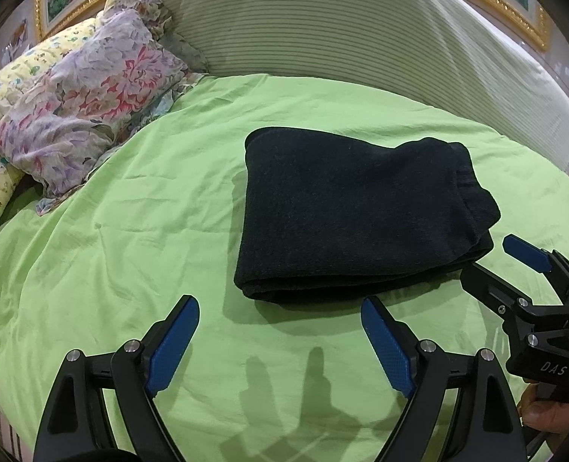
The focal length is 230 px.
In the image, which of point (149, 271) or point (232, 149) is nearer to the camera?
point (149, 271)

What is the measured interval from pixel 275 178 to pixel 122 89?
1.133 feet

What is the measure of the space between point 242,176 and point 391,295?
19.9 centimetres

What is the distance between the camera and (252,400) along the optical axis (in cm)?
13.1

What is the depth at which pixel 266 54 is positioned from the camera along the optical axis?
14.54 inches

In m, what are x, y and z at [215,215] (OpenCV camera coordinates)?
(-0.069, -0.016, 0.228)

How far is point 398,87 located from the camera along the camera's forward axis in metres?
0.360

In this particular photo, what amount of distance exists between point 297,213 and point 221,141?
0.656 feet

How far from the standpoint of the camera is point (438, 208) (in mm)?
163

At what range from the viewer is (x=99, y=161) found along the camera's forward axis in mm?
262

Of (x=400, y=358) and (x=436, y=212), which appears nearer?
(x=400, y=358)

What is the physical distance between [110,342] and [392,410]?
0.776 ft

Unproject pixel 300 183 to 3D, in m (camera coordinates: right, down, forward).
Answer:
(0.012, -0.035, 0.173)

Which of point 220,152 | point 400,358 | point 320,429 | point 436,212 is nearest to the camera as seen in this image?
point 400,358

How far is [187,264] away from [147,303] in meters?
0.052

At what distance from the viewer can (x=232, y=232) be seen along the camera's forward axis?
0.715 ft

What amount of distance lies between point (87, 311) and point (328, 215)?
0.238m

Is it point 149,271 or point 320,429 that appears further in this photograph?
point 149,271

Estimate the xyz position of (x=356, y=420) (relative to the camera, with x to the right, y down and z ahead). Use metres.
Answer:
(0.052, 0.136, 0.120)

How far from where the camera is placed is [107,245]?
197 millimetres

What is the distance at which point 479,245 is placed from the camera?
0.507ft

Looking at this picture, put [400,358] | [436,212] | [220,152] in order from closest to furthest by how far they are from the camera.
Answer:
[400,358] → [436,212] → [220,152]

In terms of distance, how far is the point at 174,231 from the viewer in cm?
21.4
